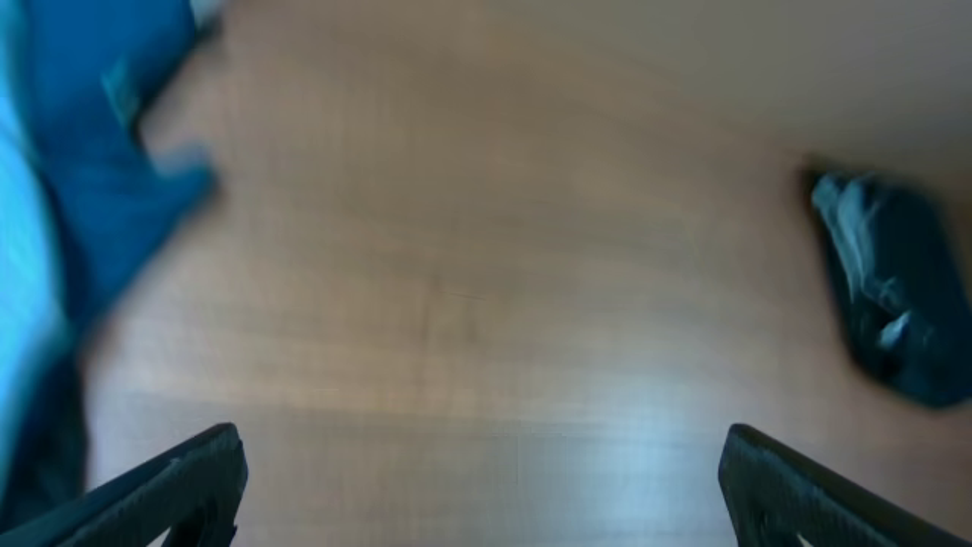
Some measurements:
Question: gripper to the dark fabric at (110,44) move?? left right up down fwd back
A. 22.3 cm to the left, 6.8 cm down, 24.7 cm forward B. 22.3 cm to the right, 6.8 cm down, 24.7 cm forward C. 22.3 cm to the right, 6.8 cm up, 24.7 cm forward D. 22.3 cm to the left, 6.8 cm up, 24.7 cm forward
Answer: D

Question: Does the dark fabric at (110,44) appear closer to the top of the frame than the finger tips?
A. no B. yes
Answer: B

